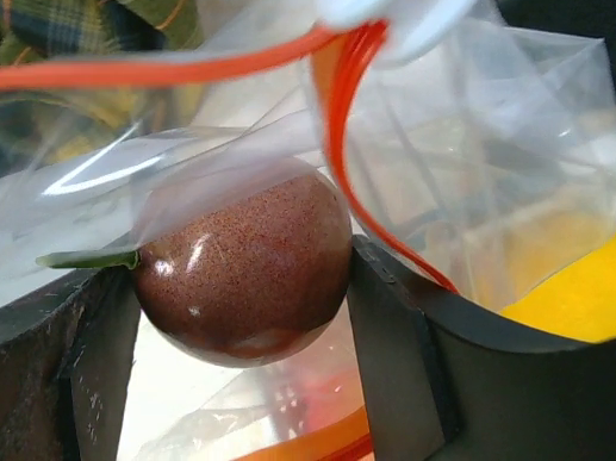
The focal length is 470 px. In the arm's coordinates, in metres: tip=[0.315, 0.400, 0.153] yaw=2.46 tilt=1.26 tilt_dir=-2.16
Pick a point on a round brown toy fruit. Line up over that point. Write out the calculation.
Round brown toy fruit: at (238, 247)
Spot straight below the gripper: (250, 242)
Gap right in the image ≈ 0.009 m, after correcting for the viewing angle (in raw pixels, the point is left of the landing spot)
Gap up in the image ≈ -0.012 m
Image right, in the arm's axes = (cos(yaw), sin(yaw)) = (cos(2.46), sin(2.46)) = (-0.777, 0.630)
Image up, in the arm's axes = (-sin(yaw), cos(yaw)) = (-0.630, -0.777)
Move = gap right × image right + gap up × image up = 0.009 × (-0.777, 0.630) + (-0.012) × (-0.630, -0.777) = (0.001, 0.015) m
Target = tip + move = (0.315, 0.400) + (0.001, 0.015) = (0.316, 0.415) m
Length of the move = √(0.001² + 0.015²) = 0.015 m
Lined up to begin with (within 0.02 m)? 0.015 < 0.02, so yes
